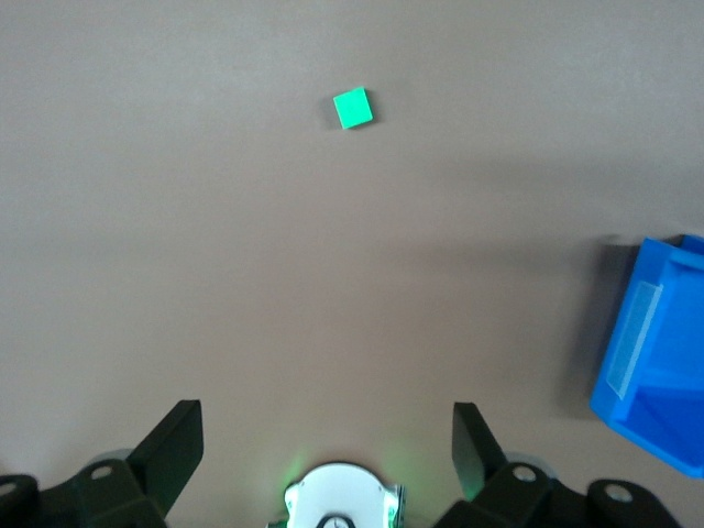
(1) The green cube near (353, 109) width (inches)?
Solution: The span of the green cube near (353, 109) from edge to edge is 1.3 in.
